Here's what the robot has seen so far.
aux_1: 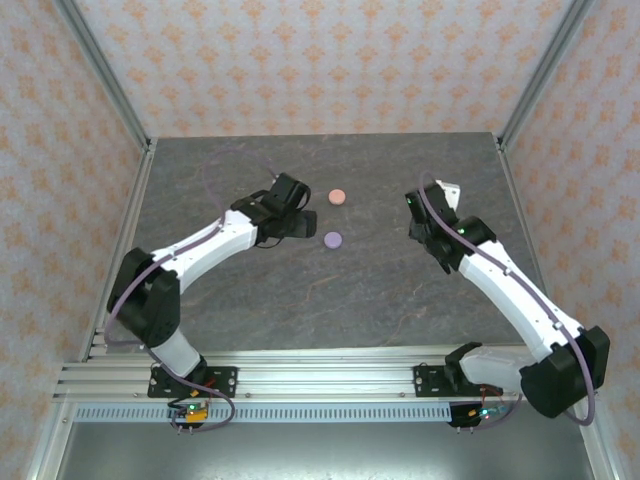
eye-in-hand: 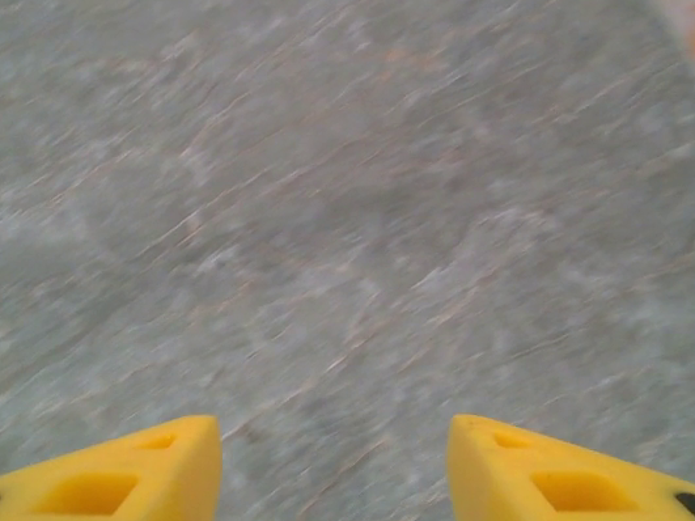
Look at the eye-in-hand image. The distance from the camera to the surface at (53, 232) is 30.1 centimeters.
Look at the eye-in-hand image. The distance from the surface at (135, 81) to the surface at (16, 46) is 8.9 centimeters.
